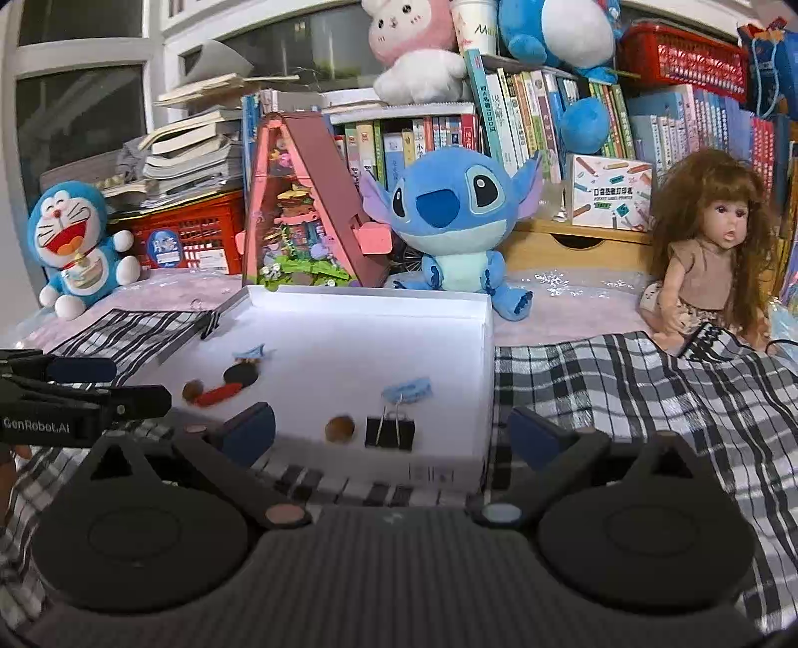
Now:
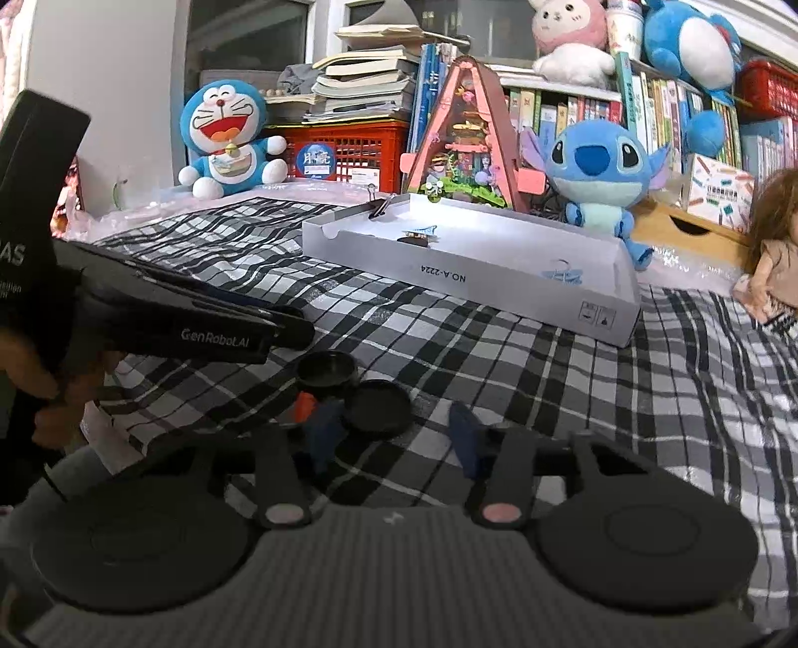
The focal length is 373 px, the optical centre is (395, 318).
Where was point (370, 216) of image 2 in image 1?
[202, 336]
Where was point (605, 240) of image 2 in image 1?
[469, 301]
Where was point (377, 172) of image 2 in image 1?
[222, 252]
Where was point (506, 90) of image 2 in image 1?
[340, 128]
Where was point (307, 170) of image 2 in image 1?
[159, 259]
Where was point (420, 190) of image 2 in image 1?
[259, 276]
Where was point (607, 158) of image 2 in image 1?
[456, 202]
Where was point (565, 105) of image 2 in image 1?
[410, 130]
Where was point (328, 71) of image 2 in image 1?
[154, 150]
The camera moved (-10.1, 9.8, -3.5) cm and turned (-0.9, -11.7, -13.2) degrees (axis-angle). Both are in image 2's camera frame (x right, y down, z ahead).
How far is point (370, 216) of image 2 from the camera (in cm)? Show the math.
In image 1: (202, 336)
Lens distortion: too large to triangulate
Depth ≈ 44.0 cm
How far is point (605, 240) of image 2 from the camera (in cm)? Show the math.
In image 1: (469, 301)
Lens distortion: too large to triangulate
Depth ≈ 40.0 cm
